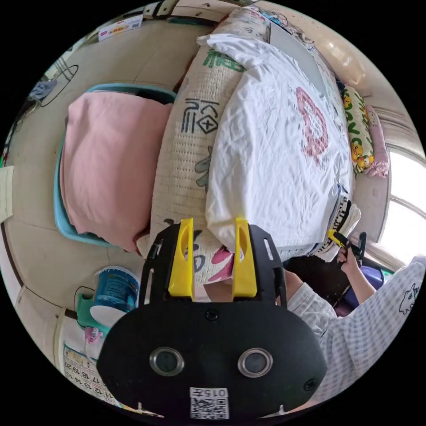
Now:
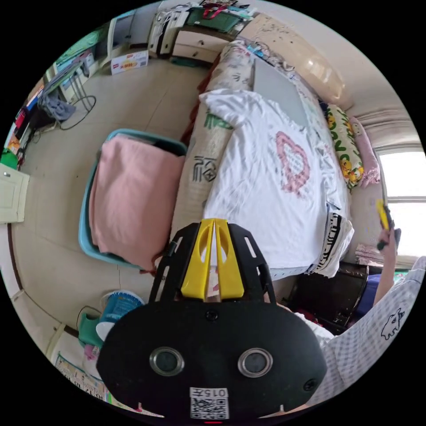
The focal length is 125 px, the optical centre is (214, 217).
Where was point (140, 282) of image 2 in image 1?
[127, 256]
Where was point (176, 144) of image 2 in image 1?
[163, 92]
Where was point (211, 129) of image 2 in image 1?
[212, 68]
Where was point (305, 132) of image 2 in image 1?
[325, 100]
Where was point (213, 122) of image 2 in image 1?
[217, 61]
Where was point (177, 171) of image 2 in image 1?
[161, 122]
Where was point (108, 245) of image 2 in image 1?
[83, 224]
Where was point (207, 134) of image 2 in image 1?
[206, 72]
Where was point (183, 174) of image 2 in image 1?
[168, 124]
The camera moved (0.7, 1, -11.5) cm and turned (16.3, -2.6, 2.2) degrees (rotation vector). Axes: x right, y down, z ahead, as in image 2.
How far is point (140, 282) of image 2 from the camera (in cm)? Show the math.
Match in image 1: (127, 256)
Lens distortion: too large to triangulate
Depth ≈ 74.9 cm
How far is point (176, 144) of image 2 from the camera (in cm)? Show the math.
Match in image 1: (163, 92)
Lens distortion: too large to triangulate
Depth ≈ 52.2 cm
